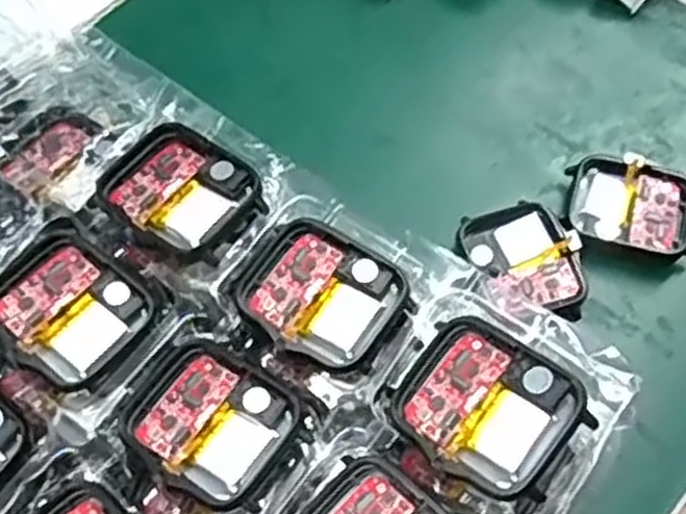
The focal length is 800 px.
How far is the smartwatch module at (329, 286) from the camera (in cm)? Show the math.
Opposite edges: (262, 250), (380, 342)
Real size ≈ 4.3 cm
Size in the image = √((380 − 262)² + (342 − 250)²) = 150 px
Distance from the camera = focal length × real size / size in the image = 800 × 4.3 / 150 = 22.9 cm
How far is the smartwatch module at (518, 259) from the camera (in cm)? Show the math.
Opposite edges: (463, 217), (587, 296)
Real size ≈ 5.2 cm
Size in the image = √((587 − 463)² + (296 − 217)²) = 147 px
Distance from the camera = focal length × real size / size in the image = 800 × 5.2 / 147 = 28.3 cm
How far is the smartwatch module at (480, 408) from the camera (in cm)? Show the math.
Opposite edges: (420, 355), (554, 457)
Real size ≈ 4.3 cm
Size in the image = √((554 − 420)² + (457 − 355)²) = 168 px
Distance from the camera = focal length × real size / size in the image = 800 × 4.3 / 168 = 20.5 cm
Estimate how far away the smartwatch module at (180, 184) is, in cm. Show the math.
Opposite edges: (134, 145), (230, 241)
Real size ≈ 4.1 cm
Size in the image = √((230 − 134)² + (241 − 145)²) = 136 px
Distance from the camera = focal length × real size / size in the image = 800 × 4.1 / 136 = 24.1 cm
